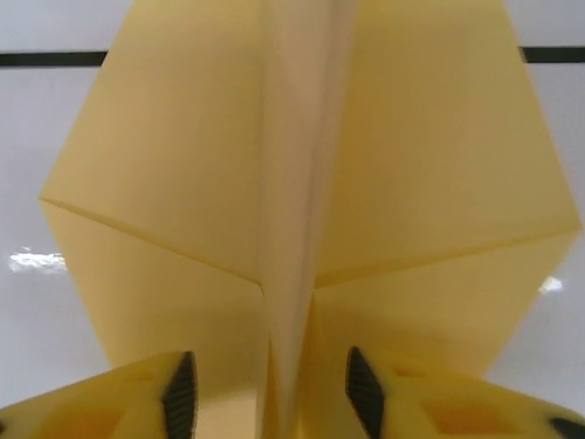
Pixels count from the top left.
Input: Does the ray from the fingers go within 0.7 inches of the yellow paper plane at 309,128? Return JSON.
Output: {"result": false}
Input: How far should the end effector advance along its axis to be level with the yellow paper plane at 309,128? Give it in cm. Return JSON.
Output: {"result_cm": 3}
